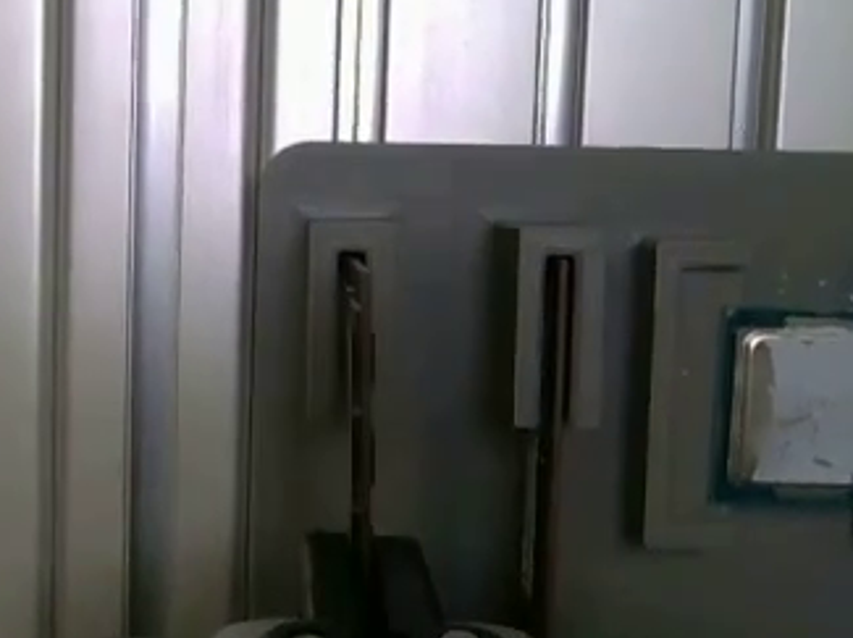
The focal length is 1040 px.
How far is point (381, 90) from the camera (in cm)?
20.3
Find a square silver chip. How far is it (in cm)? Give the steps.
Position in the image: (817, 382)
Opposite edges: (813, 488), (824, 318)
Apparent size = √((824 − 813)² + (488 − 318)²) = 170 px
Real size ≈ 3.2 cm
Depth = focal length × real size / apparent size = 1040 × 3.2 / 170 = 19.6 cm
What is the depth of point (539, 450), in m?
0.192
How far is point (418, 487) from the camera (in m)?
0.200
